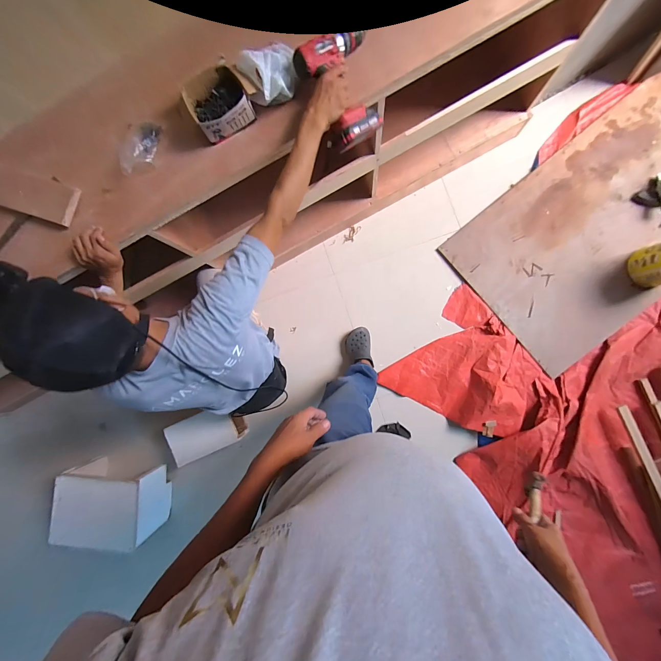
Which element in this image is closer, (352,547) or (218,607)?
(218,607)

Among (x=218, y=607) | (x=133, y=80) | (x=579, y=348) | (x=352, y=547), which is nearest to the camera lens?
(x=218, y=607)

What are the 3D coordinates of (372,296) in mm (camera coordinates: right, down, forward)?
(195, -158, 1375)

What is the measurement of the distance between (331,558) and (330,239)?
4.258ft

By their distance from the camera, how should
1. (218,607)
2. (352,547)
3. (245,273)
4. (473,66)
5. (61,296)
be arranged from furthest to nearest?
(473,66) → (245,273) → (61,296) → (352,547) → (218,607)

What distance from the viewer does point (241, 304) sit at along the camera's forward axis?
0.67 meters

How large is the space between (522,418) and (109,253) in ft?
4.96

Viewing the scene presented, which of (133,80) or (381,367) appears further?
(381,367)

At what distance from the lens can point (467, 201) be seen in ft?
4.21

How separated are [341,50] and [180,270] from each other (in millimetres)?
772

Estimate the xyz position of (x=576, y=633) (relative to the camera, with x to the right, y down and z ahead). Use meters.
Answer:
(0.157, 0.194, 0.190)

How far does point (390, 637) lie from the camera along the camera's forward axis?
0.523 ft

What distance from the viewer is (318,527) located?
22.6cm

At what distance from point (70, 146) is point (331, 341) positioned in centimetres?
105.5

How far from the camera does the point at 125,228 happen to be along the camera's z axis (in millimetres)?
768

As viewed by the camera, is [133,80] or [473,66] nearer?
[133,80]

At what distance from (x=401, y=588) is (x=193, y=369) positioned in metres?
0.59

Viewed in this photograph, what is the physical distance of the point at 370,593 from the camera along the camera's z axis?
0.18m

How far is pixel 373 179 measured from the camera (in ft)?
3.65

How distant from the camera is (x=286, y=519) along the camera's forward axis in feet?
0.79

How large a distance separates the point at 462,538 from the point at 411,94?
149.5 cm

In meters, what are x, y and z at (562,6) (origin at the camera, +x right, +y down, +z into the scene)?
(0.680, -0.950, 0.871)

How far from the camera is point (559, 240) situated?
1.22 meters
